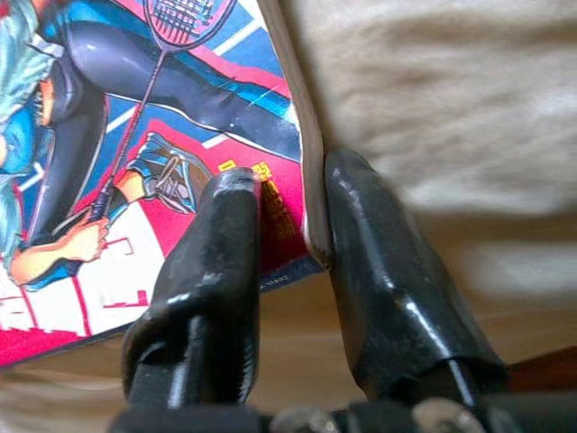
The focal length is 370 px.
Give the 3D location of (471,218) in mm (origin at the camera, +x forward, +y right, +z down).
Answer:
(92, 49, 1)

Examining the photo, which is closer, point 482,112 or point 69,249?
point 482,112

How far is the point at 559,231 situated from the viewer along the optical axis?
0.088m

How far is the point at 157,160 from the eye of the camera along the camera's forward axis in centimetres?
12.4

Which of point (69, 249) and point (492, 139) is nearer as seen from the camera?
point (492, 139)

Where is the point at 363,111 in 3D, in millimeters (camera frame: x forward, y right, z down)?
(96, 21, -28)

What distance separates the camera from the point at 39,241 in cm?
15.1

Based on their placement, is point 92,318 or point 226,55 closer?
point 226,55

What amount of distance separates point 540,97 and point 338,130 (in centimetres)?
4.8

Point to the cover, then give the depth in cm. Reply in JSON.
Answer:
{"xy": [136, 162], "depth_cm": 12.9}

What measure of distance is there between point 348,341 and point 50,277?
132 mm

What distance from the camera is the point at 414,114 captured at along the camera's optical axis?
3.61 inches

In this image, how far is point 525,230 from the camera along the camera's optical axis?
90 mm

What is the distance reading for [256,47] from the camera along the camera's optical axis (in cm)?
10.7

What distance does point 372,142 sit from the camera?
9.5 centimetres

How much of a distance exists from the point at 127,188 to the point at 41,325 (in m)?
0.071

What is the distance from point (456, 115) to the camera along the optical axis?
0.291ft

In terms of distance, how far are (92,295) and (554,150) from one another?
0.151 meters
